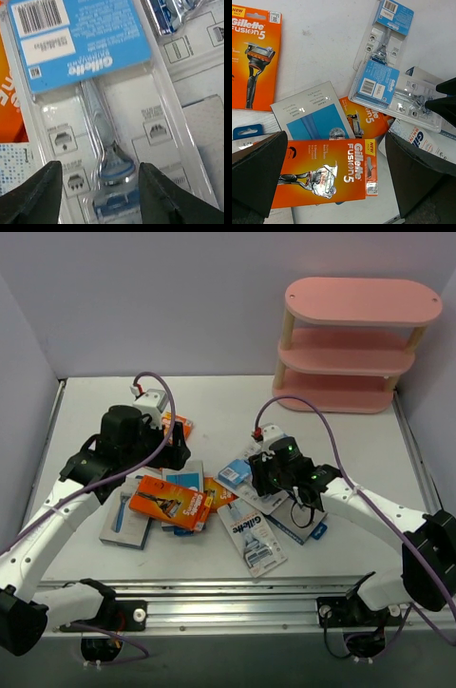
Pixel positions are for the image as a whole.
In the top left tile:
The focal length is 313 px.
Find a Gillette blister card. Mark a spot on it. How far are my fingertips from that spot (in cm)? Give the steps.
Where the fingertips would meet: at (94, 164), depth ~ 14.9 cm
Gillette blister card: at (78, 39), depth ~ 19.6 cm
Forward = object depth - fingertip depth = 19.6 - 14.9 = 4.7 cm
Right of the fingertips ~ -1.1 cm
Down from the fingertips ~ -7.3 cm
Total distance = sqrt(forward**2 + right**2 + down**2) = sqrt(4.7**2 + (-1.1)**2 + (-7.3)**2) = 8.8 cm
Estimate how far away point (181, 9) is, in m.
0.229
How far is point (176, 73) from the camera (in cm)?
24.1
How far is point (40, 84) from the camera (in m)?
0.194
